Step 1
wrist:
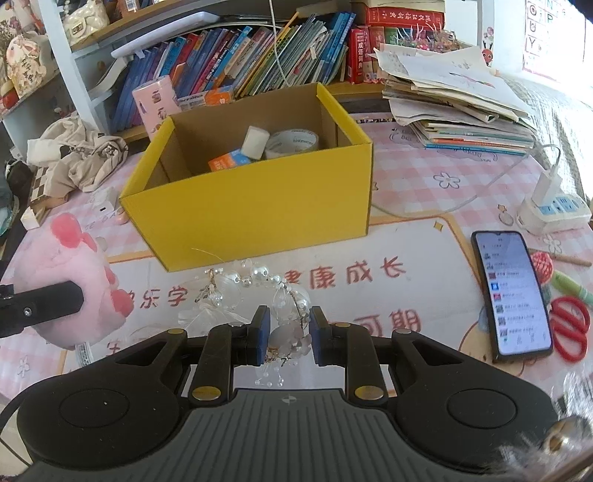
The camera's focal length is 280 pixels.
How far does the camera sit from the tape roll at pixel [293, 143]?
roughly 42.7 centimetres
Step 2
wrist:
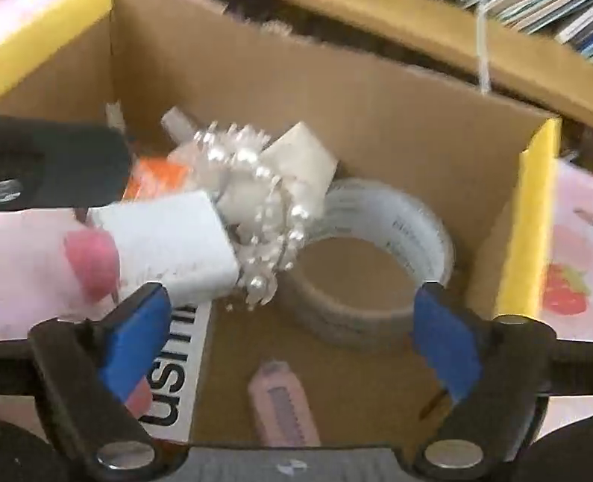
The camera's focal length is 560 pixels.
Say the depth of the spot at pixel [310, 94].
roughly 26.3 centimetres
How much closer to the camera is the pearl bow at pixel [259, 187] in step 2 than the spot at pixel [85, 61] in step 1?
20.8 centimetres
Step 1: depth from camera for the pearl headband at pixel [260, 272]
roughly 15.4 centimetres
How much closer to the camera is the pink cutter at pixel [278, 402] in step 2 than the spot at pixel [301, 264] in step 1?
5.5 centimetres
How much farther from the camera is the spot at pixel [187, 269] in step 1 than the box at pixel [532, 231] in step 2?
12.6 centimetres
